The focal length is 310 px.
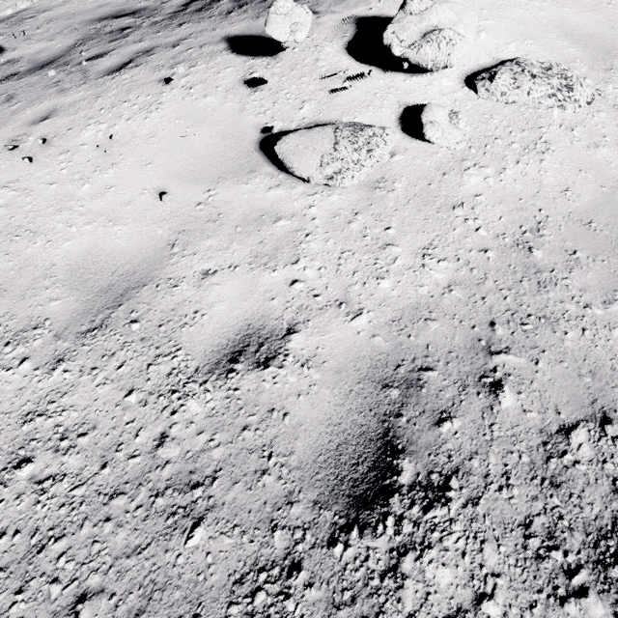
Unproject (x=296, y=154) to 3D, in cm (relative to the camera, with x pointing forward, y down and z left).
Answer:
(283, -142, 11)

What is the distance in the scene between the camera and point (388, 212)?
2734 mm

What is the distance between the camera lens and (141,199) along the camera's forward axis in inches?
116

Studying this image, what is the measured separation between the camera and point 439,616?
1231 mm

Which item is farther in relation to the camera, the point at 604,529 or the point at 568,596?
the point at 604,529

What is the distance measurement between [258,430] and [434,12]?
14.5ft

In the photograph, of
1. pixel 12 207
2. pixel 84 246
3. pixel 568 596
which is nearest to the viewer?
pixel 568 596

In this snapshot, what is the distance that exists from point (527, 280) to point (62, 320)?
3.41 m

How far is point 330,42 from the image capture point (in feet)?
12.6

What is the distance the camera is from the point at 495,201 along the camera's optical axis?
8.93 feet

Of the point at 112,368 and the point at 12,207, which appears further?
the point at 12,207

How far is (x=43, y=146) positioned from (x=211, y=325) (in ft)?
10.7

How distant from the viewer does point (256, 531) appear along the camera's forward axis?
1.48 m

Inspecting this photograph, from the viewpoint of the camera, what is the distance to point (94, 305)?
2.32 m

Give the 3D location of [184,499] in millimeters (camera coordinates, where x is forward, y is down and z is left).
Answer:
(1602, 988, 643)

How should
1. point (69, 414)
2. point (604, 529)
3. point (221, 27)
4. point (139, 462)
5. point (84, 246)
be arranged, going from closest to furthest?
point (604, 529) → point (139, 462) → point (69, 414) → point (84, 246) → point (221, 27)

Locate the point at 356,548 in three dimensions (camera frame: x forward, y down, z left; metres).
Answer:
(1.39, 1.08, -0.22)

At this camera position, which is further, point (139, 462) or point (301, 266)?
point (301, 266)

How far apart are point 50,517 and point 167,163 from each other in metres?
3.05

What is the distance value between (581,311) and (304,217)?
2132 millimetres

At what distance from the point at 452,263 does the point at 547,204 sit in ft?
3.68

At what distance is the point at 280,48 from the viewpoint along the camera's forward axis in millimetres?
3850

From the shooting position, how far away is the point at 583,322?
1984mm
